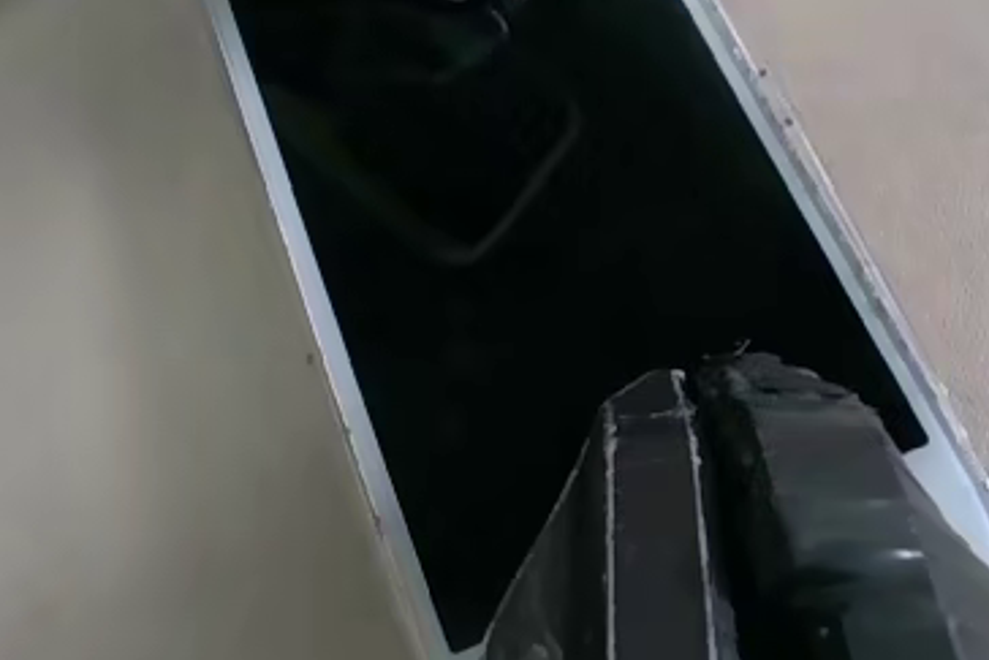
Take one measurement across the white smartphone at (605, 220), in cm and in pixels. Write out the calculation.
True span: about 5.9 cm
Edges: (311, 321), (810, 150)
Apparent span = sqrt((810 - 311)^2 + (321 - 150)^2) = 527 px
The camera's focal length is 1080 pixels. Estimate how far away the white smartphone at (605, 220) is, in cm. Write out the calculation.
Depth = focal length * true span / apparent span = 1080 * 5.9 / 527 = 12.1 cm
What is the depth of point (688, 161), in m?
0.121
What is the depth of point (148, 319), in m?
0.129
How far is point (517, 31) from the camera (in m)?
0.129
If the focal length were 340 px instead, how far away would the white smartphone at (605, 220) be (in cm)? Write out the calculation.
Depth = focal length * true span / apparent span = 340 * 5.9 / 527 = 3.8 cm
